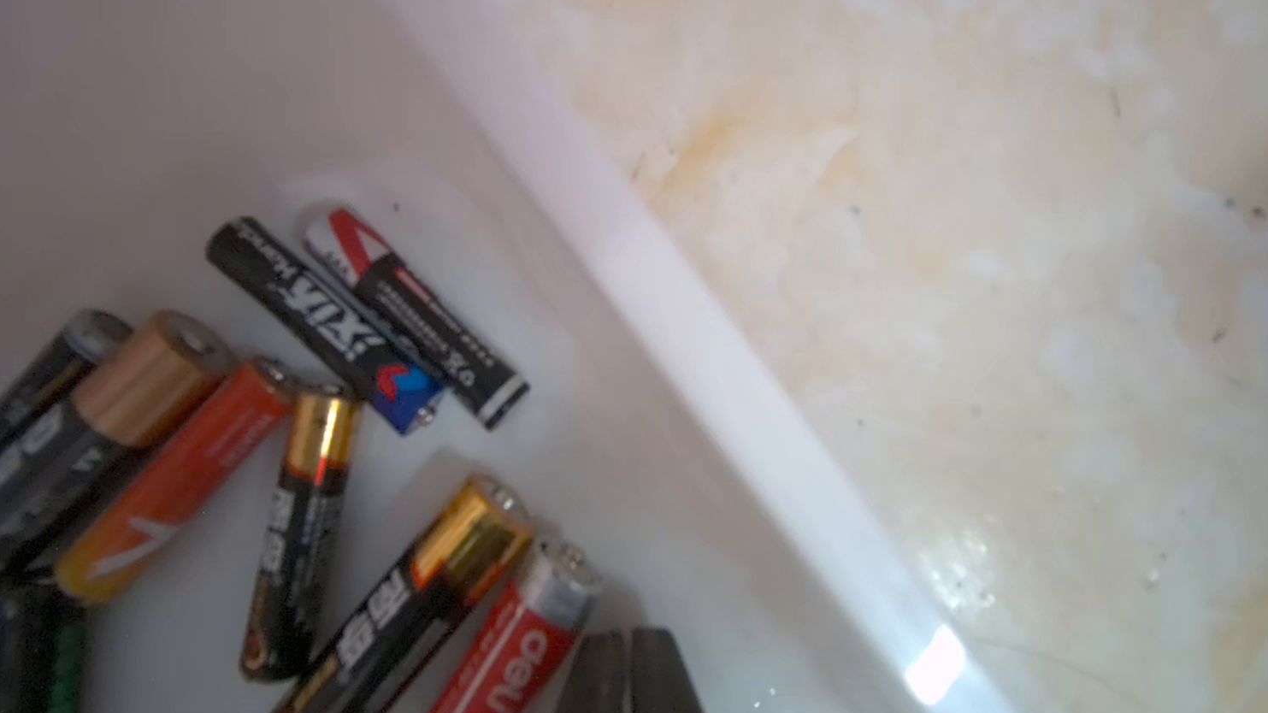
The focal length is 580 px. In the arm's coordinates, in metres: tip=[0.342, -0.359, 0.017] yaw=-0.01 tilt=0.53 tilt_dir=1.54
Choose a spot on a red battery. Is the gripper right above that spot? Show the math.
Red battery: pixel (494, 691)
Going straight down, the gripper lands at: (619, 660)
Offset right in the image: about -0.019 m
Offset up in the image: about 0.000 m
Image right, in the arm's axes = (cos(yaw), sin(yaw)) = (cos(-0.01), sin(-0.01)) = (1.000, -0.010)
Image up, in the arm's axes = (-sin(yaw), cos(yaw)) = (0.010, 1.000)
Move = offset right * image right + offset up * image up = -0.019 * (1.000, -0.010) + 0.000 * (0.010, 1.000) = (-0.019, 0.000) m
New position = tip + move = (0.342, -0.359) + (-0.019, 0.000) = (0.323, -0.359) m
Distance to move = sqrt((-0.019)^2 + 0.000^2) = 0.019 m
Lined up (within 0.02 m)? 0.019 < 0.02, so yes
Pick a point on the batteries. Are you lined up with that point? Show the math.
Batteries: pixel (317, 530)
Going straight down, the gripper lands at: (619, 660)
Offset right in the image: about -0.048 m
Offset up in the image: about 0.022 m
Image right, in the arm's axes = (cos(yaw), sin(yaw)) = (cos(-0.01), sin(-0.01)) = (1.000, -0.010)
Image up, in the arm's axes = (-sin(yaw), cos(yaw)) = (0.010, 1.000)
Move = offset right * image right + offset up * image up = -0.048 * (1.000, -0.010) + 0.022 * (0.010, 1.000) = (-0.048, 0.022) m
New position = tip + move = (0.342, -0.359) + (-0.048, 0.022) = (0.294, -0.337) m
Distance to move = sqrt((-0.048)^2 + 0.022^2) = 0.053 m
Lined up (within 0.02 m)? 0.053 >= 0.02, so no
